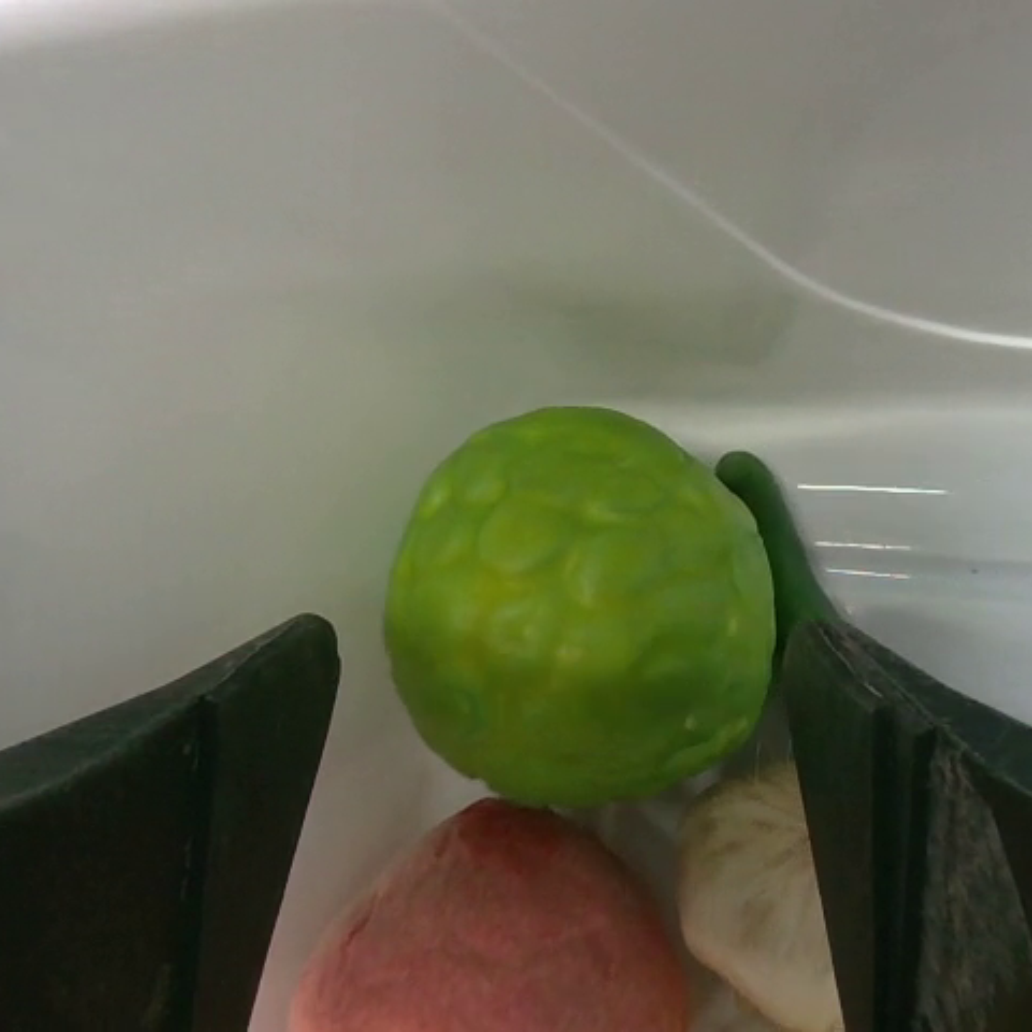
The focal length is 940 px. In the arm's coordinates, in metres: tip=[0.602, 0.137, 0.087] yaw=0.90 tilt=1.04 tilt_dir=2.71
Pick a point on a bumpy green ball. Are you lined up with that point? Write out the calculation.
Bumpy green ball: at (579, 603)
Going straight down, the gripper lands at: (558, 632)
Gap right in the picture ≈ 0.005 m
Gap up in the picture ≈ 0.004 m
Picture right, in the arm's axes = (cos(yaw), sin(yaw)) = (cos(0.90), sin(0.90)) = (0.622, 0.783)
Picture up, in the arm's axes = (-sin(yaw), cos(yaw)) = (-0.783, 0.622)
Move = gap right × picture right + gap up × picture up = 0.005 × (0.622, 0.783) + 0.004 × (-0.783, 0.622) = (0.000, 0.006) m
New position = tip + move = (0.602, 0.137) + (0.000, 0.006) = (0.602, 0.143) m
Length of the move = √(0.000² + 0.006²) = 0.006 m
Lined up (within 0.02 m)? 0.006 < 0.02, so yes
